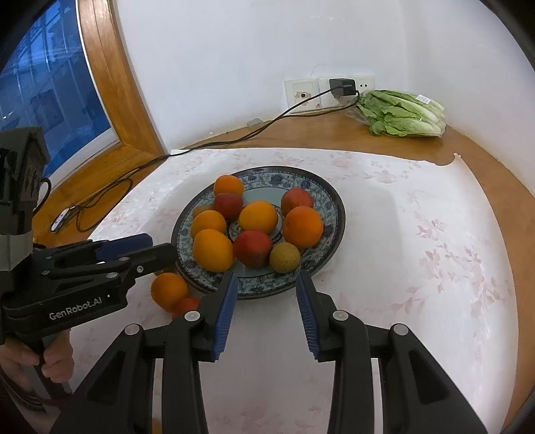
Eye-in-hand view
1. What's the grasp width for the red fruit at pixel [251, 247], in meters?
0.030 m wide.
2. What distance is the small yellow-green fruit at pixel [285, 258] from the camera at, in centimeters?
I'd estimate 15.3 cm.
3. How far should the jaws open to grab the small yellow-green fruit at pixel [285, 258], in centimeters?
Around 2.4 cm across.
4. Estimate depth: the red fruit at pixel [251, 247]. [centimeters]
The depth is 15.7 cm.
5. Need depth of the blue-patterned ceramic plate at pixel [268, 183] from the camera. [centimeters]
25.4 cm.
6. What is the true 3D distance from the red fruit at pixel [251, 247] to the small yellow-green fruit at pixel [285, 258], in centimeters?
~2.7 cm
